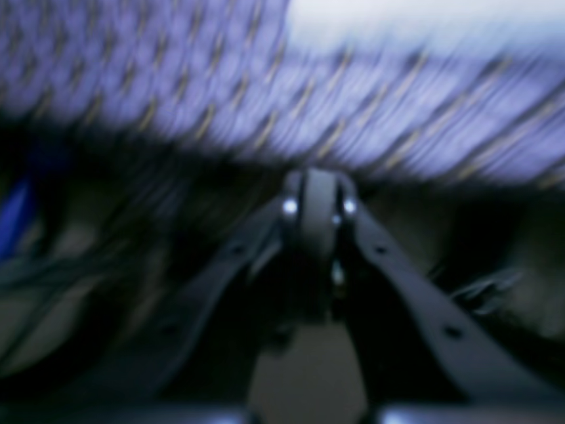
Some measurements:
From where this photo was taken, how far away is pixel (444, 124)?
16.9 centimetres
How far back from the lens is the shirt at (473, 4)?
17.1 centimetres
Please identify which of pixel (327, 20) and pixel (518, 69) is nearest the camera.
pixel (518, 69)
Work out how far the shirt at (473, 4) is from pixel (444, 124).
6.2 centimetres
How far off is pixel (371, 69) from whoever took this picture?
18.3 centimetres
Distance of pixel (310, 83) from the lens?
19.2 centimetres
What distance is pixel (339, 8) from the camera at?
19.2 centimetres
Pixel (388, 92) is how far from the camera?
17.9 centimetres
